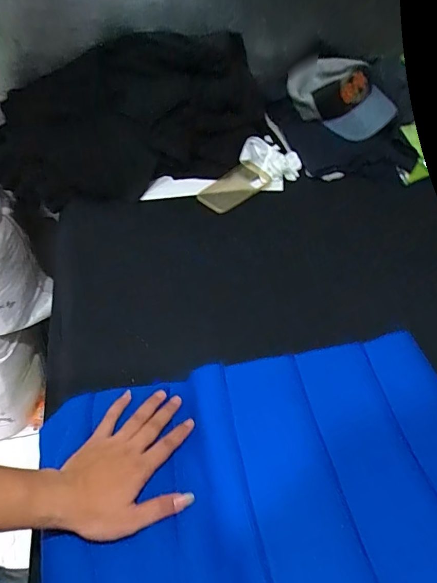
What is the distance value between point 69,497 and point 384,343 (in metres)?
0.433

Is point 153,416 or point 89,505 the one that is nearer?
point 89,505

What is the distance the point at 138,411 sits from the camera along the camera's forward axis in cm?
51.9

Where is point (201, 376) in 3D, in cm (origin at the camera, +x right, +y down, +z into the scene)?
(-2.3, 11.3, 55.0)

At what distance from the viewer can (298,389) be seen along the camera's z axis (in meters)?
0.557

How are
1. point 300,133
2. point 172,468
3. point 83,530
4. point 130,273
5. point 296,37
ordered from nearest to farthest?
point 83,530
point 172,468
point 130,273
point 300,133
point 296,37

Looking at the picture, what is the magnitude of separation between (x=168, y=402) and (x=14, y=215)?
2.271 ft

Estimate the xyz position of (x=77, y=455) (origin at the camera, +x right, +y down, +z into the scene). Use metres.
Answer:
(-0.159, 0.185, 0.469)

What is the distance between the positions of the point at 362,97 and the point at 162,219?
504 mm

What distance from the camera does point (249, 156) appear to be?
90.1cm

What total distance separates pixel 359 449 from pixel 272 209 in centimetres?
51.1

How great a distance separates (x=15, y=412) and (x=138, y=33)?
1.111m

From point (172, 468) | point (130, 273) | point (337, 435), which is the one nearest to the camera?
point (172, 468)

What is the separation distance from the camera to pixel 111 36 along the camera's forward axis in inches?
36.01

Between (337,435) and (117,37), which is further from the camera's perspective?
(117,37)

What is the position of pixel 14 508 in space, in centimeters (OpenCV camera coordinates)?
(-18.9, 20.1, 38.4)

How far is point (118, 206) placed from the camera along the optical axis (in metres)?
0.865

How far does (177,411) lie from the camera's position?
53.7cm

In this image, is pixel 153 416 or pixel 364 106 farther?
pixel 364 106

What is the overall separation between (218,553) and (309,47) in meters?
1.127

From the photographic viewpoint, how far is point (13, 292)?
39.88 inches

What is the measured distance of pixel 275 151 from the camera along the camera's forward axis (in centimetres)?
90.5

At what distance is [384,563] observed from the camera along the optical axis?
47.0 centimetres
